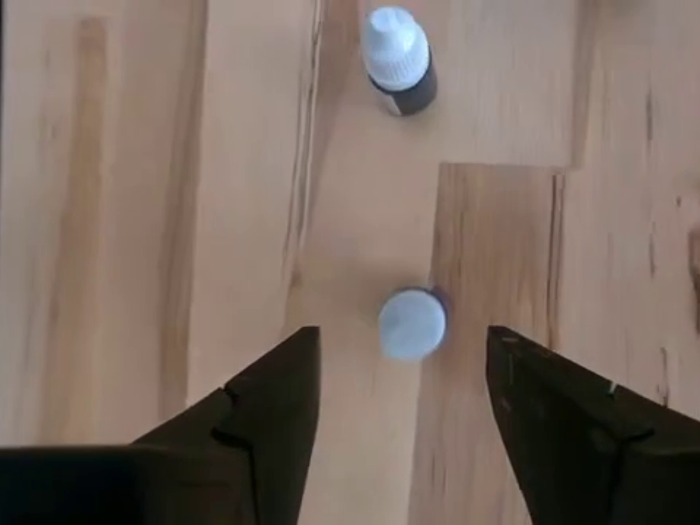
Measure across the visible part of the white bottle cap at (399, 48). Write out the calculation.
Physical span ≈ 1.8 cm
Edges: (362, 48), (428, 48)
Span in pixels = 428 - 362 = 66 px
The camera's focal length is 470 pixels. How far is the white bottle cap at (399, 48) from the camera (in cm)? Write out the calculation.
Depth = focal length × physical span / span in pixels = 470 × 1.8 / 66 = 12.8 cm
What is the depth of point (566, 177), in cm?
14.5
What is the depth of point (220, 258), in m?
0.172
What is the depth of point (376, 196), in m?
0.158
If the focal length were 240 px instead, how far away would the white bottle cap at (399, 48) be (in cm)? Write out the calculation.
Depth = focal length × physical span / span in pixels = 240 × 1.8 / 66 = 6.5 cm
